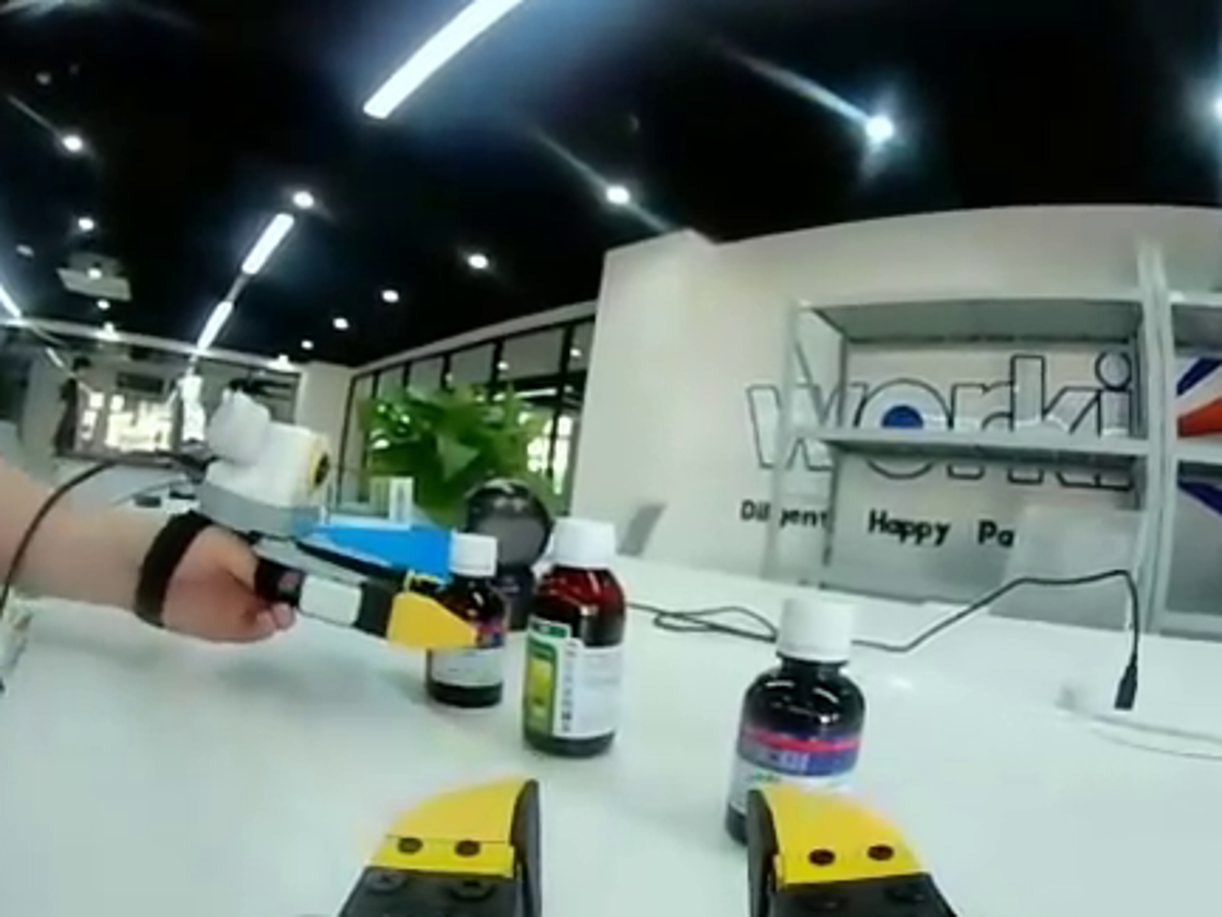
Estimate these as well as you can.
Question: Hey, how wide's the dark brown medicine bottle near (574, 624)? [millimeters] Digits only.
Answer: 44

